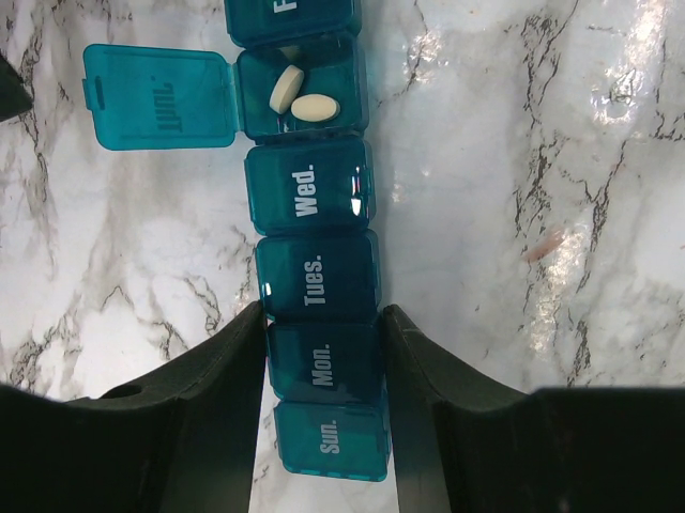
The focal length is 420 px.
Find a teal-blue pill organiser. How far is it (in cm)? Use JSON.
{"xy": [153, 98], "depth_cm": 11.7}
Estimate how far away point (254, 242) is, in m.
0.162
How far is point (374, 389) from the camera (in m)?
0.135
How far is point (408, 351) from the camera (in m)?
0.098
